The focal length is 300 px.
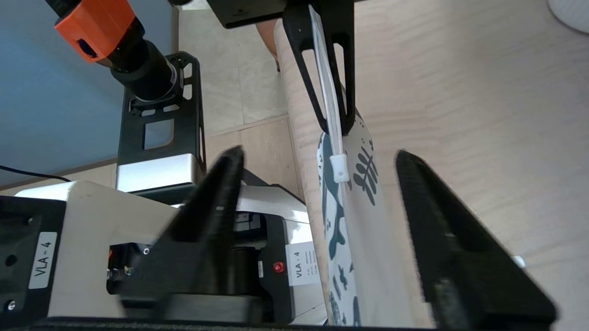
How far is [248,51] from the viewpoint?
145.6 cm

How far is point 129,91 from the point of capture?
0.569 metres

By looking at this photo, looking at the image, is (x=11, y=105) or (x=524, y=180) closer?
(x=524, y=180)

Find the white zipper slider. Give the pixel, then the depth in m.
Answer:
(339,166), 0.134 m

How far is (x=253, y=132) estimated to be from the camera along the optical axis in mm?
1262

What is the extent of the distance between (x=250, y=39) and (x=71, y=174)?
1080 mm

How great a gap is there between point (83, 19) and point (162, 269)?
44.2 centimetres

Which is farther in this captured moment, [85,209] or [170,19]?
[170,19]

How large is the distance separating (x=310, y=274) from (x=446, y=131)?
587 millimetres

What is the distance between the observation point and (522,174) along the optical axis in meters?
0.243

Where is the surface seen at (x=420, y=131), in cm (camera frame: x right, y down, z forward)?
(11.6, -3.3, 27.7)

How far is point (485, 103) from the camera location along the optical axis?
27.4 centimetres

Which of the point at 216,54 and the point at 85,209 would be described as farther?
the point at 216,54

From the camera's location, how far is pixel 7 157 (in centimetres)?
115.0

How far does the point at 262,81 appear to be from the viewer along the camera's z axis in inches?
53.55

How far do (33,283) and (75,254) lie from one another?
0.034m

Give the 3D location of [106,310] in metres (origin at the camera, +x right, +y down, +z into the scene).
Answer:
(-0.173, 0.130, 0.265)

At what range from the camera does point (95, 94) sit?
941 millimetres
